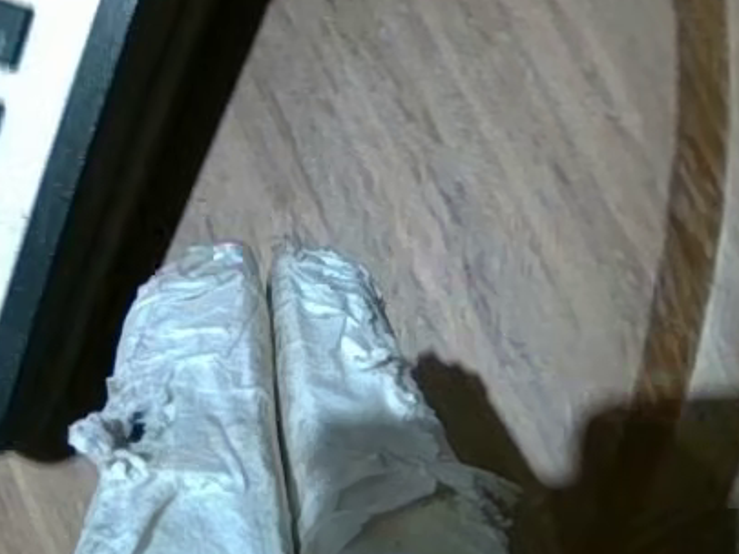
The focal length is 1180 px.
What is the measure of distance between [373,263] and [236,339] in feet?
0.358

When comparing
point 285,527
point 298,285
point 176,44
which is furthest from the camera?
point 176,44

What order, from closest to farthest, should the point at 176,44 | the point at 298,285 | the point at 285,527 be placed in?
the point at 285,527 < the point at 298,285 < the point at 176,44

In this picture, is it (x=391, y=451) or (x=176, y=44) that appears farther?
(x=176, y=44)

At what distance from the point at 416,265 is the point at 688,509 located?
58 mm

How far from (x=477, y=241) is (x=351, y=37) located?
0.139 feet

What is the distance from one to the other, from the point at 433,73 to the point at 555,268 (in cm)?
4.0

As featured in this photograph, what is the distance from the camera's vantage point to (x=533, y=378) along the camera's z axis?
201 mm

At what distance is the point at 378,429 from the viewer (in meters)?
0.094

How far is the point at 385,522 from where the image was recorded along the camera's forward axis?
0.285ft

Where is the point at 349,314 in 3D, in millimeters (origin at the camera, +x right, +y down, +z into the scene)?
(-2, 3, 106)

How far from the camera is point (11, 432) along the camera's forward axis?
183mm

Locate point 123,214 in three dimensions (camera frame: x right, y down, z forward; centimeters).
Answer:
(-4.1, -1.0, 19.1)

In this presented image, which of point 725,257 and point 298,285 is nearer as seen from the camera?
point 298,285

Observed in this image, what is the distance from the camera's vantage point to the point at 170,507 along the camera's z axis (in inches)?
3.35

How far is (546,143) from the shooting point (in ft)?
0.674

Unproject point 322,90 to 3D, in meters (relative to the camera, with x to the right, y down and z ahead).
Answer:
(-0.009, -0.033, 0.211)

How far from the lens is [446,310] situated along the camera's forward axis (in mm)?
204

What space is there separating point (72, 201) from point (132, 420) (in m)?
0.088

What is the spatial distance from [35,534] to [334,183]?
0.276 feet

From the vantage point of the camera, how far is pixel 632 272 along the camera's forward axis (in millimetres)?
201

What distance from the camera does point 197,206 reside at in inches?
8.35
